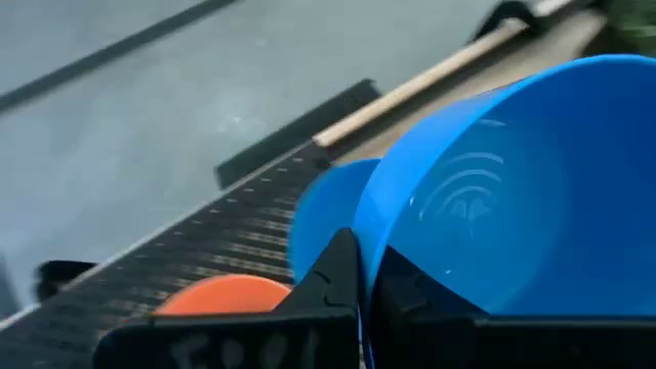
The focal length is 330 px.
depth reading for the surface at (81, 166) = 125.5 centimetres
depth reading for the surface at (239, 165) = 77.8 centimetres
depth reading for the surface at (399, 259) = 8.3 centimetres
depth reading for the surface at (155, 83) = 136.7 centimetres
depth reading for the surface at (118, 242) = 118.7 centimetres
